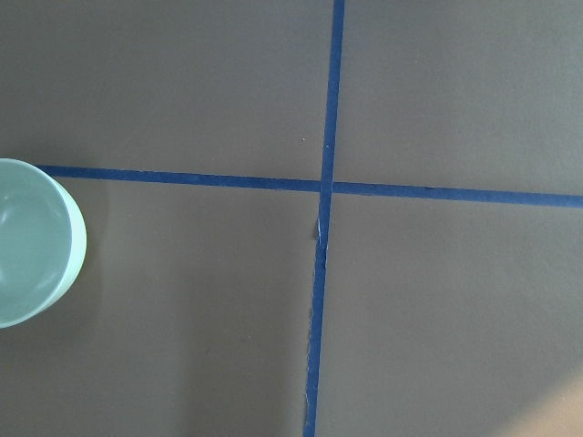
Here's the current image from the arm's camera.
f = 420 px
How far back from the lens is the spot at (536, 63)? about 36.6 cm
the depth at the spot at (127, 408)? about 36.8 cm
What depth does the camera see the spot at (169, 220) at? about 38.1 cm
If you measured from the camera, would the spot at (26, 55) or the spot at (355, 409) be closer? the spot at (355, 409)
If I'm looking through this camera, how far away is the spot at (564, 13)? about 36.8 cm
